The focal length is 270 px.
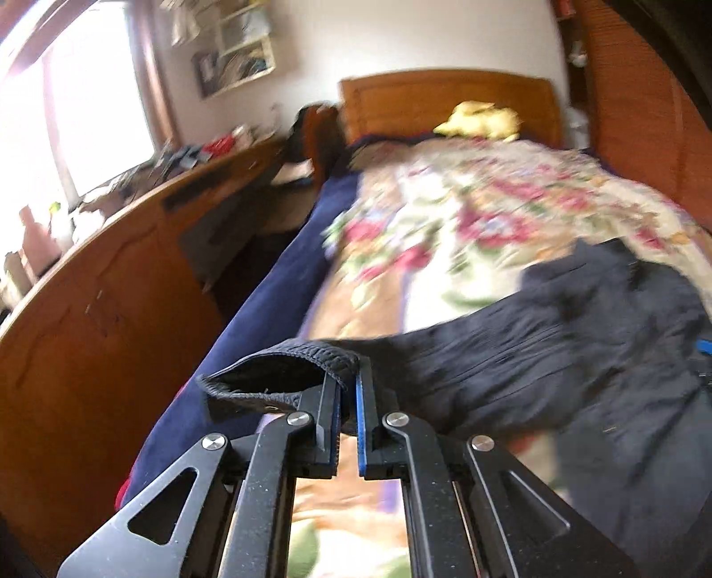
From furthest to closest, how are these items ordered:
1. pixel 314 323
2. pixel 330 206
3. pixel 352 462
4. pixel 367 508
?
pixel 330 206, pixel 314 323, pixel 352 462, pixel 367 508

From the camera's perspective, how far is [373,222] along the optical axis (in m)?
0.661

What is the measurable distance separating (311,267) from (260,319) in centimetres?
14.9

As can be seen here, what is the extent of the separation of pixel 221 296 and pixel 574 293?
1219 mm

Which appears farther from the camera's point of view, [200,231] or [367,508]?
[200,231]

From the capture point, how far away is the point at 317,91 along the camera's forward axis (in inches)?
55.08

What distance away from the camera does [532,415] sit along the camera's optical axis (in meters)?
0.210

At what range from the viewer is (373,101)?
1.347m

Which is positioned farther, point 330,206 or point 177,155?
point 177,155

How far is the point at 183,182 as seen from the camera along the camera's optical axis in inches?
31.74

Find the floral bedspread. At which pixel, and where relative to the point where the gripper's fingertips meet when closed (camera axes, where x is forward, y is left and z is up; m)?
(467,214), offset (0.470, -0.281, 0.242)

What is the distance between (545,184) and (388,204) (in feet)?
2.000

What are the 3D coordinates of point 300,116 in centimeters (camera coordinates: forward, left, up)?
(145.9, 31.7, 117.1)

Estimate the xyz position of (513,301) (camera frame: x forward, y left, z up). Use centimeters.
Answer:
(31.5, -21.0, -0.1)

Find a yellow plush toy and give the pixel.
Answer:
[483, 118]

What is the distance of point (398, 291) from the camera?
0.428m

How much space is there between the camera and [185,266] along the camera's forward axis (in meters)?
0.820

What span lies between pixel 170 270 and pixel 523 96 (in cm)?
209.6

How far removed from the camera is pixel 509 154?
1034 millimetres
